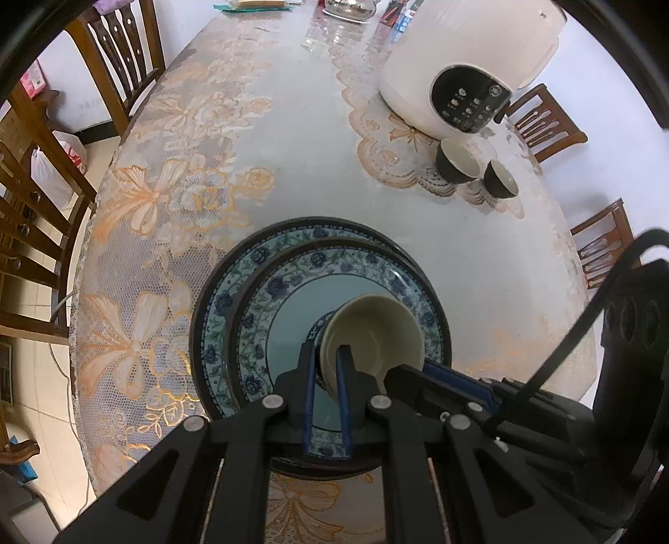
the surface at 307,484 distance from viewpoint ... 14.1cm
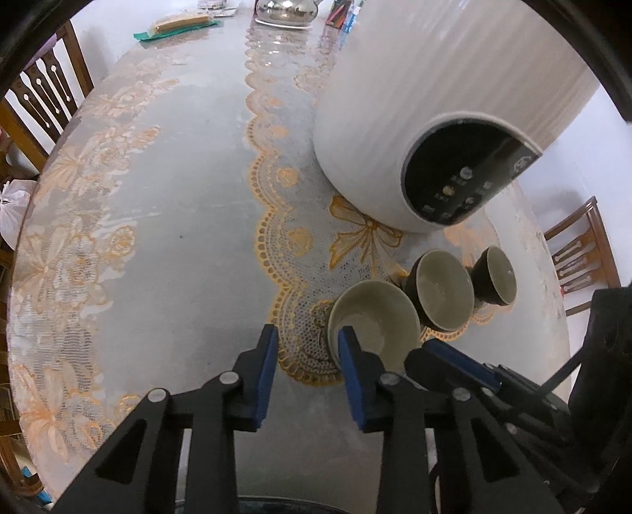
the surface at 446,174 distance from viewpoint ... 11.2cm
